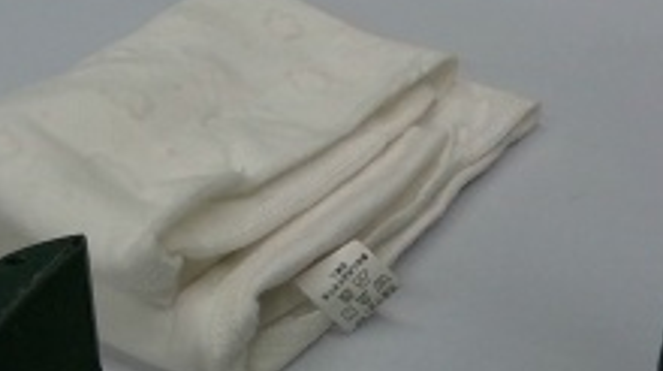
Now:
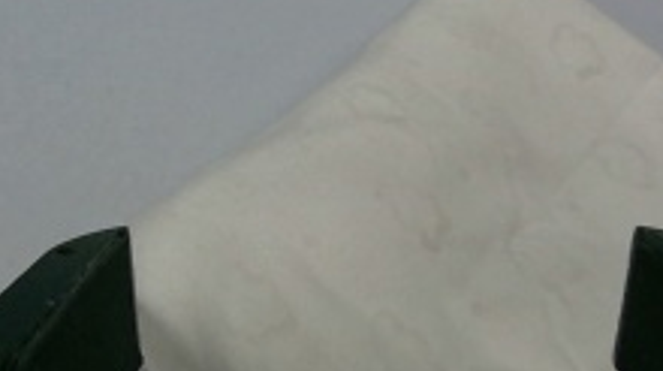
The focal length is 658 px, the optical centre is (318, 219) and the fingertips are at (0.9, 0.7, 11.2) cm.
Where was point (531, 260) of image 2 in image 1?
[222, 129]
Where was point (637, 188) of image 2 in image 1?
[316, 94]
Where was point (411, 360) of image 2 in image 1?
[119, 180]
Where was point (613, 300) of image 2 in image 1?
[282, 145]
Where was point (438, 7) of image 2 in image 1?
[182, 6]
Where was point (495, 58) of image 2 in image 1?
[218, 29]
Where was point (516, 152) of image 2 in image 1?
[224, 77]
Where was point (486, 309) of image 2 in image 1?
[179, 152]
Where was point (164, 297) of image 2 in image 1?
out of view
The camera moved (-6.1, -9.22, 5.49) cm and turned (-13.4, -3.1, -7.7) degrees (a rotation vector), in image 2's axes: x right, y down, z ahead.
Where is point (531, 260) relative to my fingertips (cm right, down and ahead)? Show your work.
Match in image 1: (222, 129)
Lens distortion: small
With the camera's turn undone = (222, 129) rotated by (13.4, 3.1, 7.7) degrees = (278, -45)
Shift in y = -45 - 260 = -305 px
Pixels from centre = -45 - 219 = -264 px
Depth = (focal length * move down - pixels from centre * move ahead) / shift = (658 * (-9.22) - (-264) * 5.49) / (-305) = (-6066.76 - (-1449.36)) / (-305) = -4617.4 / (-305) = 15.1 cm
Right of the camera = (x - centre x) * depth / focal length = (531 - 318) * 15.1 / 658 = 4.9 cm
Down from the camera = (y - centre y) * depth / focal length = (260 - 219) * 15.1 / 658 = 0.9 cm
From the fingertips = (right, down, depth) - fingertips = (4.9, 0.9, 15.1) - (0.9, 0.7, 11.2) = (4.0, 0.2, 3.9) cm
Between the fingers? no
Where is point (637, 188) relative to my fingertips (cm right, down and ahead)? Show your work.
Match in image 1: (316, 94)
Lens distortion: small
With the camera's turn undone = (316, 94) rotated by (13.4, 3.1, 7.7) degrees = (382, -73)
Shift in y = -73 - 188 = -261 px
Pixels from centre = -73 - 219 = -292 px
Depth = (focal length * move down - pixels from centre * move ahead) / shift = (658 * (-9.22) - (-292) * 5.49) / (-261) = (-6066.76 - (-1603.08)) / (-261) = -4463.68 / (-261) = 17.1 cm
Right of the camera = (x - centre x) * depth / focal length = (637 - 318) * 17.1 / 658 = 8.3 cm
Down from the camera = (y - centre y) * depth / focal length = (188 - 219) * 17.1 / 658 = -0.8 cm
From the fingertips = (right, down, depth) - fingertips = (8.3, -0.8, 17.1) - (0.9, 0.7, 11.2) = (7.4, -1.5, 5.9) cm
Between the fingers? no
